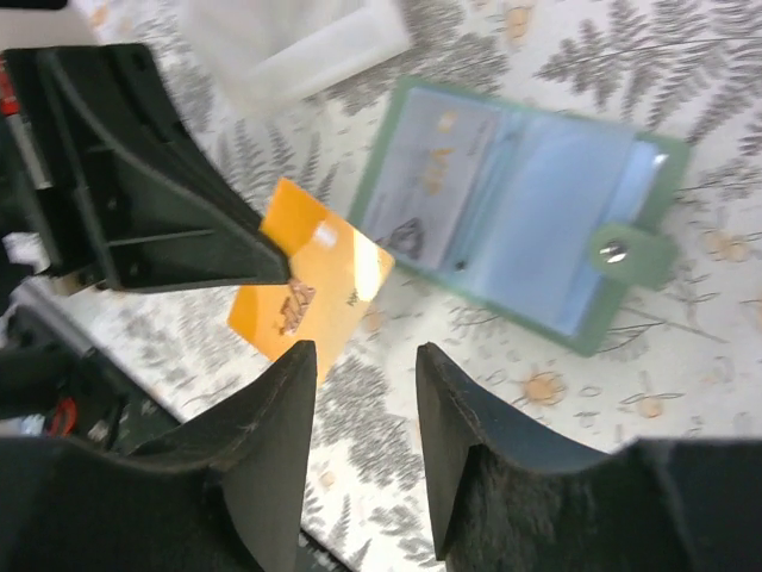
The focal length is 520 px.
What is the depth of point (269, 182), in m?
0.356
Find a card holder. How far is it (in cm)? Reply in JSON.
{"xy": [516, 197], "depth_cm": 25.3}
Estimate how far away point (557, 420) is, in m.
0.251
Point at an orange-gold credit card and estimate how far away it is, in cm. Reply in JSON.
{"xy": [312, 309], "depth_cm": 21.0}
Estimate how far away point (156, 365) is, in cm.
41.1
